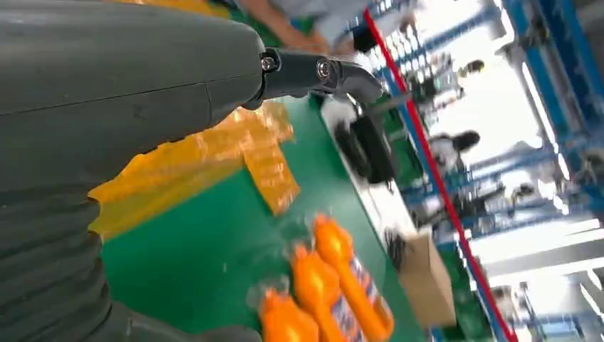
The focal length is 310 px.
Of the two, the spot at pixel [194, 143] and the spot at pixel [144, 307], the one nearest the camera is the spot at pixel [144, 307].
